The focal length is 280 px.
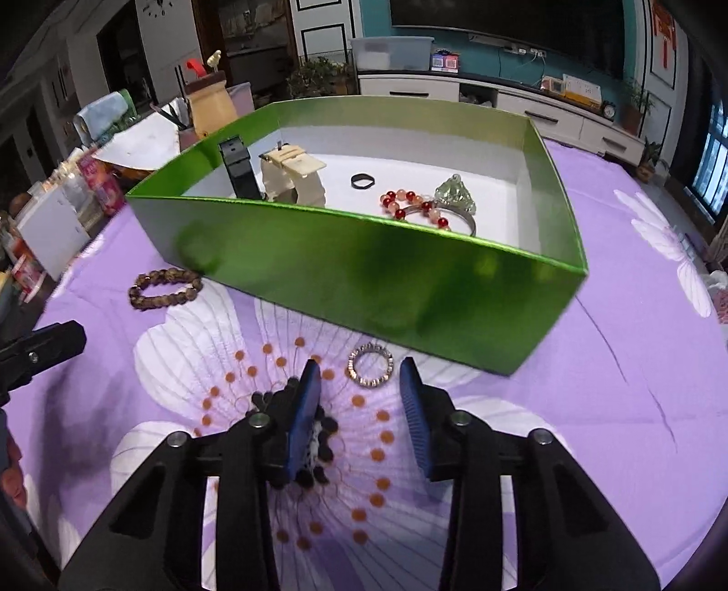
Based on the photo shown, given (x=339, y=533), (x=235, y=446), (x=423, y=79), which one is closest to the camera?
(x=235, y=446)

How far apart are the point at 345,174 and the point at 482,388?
22.6 centimetres

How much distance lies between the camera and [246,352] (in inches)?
5.65

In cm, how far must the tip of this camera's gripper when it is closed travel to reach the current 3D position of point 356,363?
0.7

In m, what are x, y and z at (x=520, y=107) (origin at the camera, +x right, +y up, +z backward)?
(0.963, 1.125, -1.189)

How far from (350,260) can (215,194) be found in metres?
0.21

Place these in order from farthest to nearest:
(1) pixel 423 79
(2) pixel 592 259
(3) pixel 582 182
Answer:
1. (1) pixel 423 79
2. (3) pixel 582 182
3. (2) pixel 592 259

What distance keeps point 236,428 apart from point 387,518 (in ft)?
0.24

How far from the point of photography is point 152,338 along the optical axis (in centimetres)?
15.4

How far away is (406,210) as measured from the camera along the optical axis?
201mm

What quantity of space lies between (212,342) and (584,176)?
442 mm

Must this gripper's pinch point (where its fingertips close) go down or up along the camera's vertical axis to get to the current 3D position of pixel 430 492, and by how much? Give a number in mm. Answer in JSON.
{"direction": "down", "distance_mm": 45}

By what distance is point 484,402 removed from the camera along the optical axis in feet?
0.38

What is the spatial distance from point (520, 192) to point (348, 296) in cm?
18.3

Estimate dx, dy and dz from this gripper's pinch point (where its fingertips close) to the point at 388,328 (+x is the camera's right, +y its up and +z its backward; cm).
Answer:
(1.2, 2.1, -0.1)

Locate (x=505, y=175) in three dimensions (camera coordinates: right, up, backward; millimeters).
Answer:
(141, 116, -227)

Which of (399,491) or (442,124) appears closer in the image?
(399,491)

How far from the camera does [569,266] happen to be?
0.07m

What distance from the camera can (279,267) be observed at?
0.13 m

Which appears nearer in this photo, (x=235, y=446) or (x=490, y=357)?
(x=235, y=446)

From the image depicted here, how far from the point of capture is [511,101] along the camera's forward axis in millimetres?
1180

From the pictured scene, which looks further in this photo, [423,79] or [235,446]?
[423,79]

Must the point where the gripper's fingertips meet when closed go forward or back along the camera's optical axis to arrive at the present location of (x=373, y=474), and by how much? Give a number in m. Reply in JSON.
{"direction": "back", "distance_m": 0.029}

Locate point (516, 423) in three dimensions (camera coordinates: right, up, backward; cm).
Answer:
(7.3, -6.0, -10.6)

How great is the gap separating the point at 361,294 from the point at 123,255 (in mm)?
289

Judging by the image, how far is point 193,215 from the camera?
125 millimetres

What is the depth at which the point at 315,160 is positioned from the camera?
0.16m
